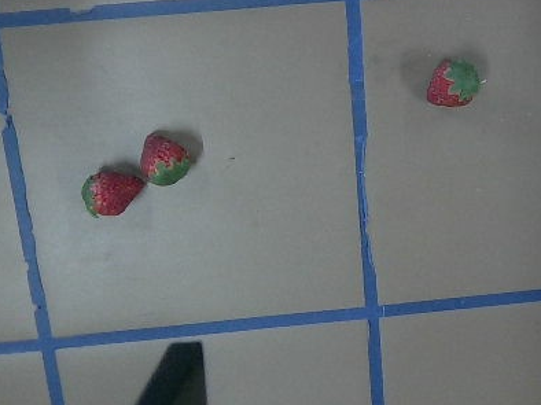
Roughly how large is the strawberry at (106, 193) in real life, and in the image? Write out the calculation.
True size: about 3.4 cm
Edges: (89, 211), (126, 174)
Size in the image = sqrt((126 - 89)^2 + (211 - 174)^2) = 52 px
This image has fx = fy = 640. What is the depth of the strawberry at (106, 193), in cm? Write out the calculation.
Distance = focal length * true size / size in the image = 640 * 3.4 / 52 = 41.8 cm
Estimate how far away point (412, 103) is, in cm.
45.4
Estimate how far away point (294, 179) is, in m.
0.46
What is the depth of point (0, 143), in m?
0.44
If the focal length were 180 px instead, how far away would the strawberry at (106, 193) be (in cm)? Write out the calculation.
Distance = focal length * true size / size in the image = 180 * 3.4 / 52 = 11.8 cm
